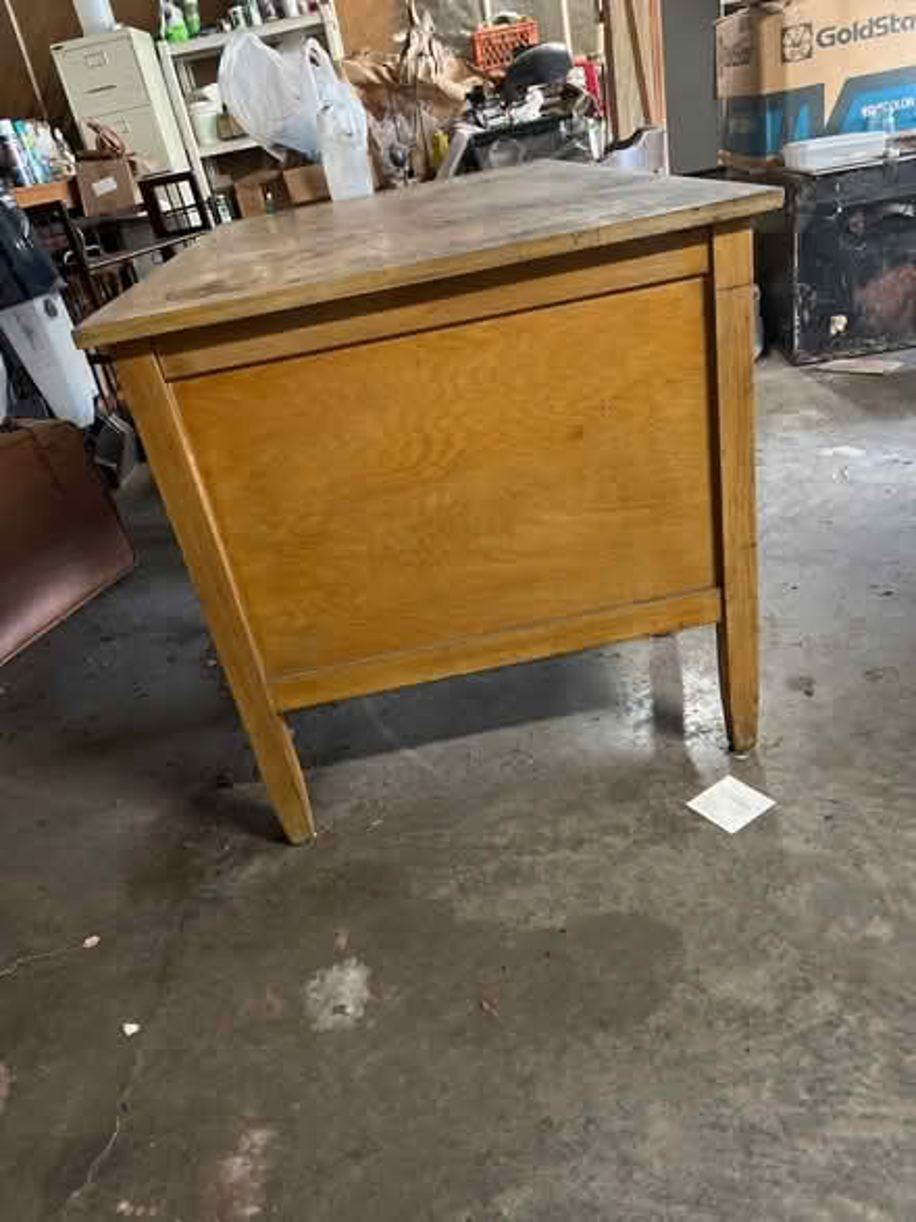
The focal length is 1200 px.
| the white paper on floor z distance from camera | 5.2 feet |
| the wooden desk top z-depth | 4.7 feet |
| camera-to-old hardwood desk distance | 4.6 feet |
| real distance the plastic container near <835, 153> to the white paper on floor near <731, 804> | 6.8 feet |
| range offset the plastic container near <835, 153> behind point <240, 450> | 5.3 feet |
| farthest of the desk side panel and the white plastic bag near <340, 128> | the white plastic bag |
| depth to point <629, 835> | 5.1 feet |
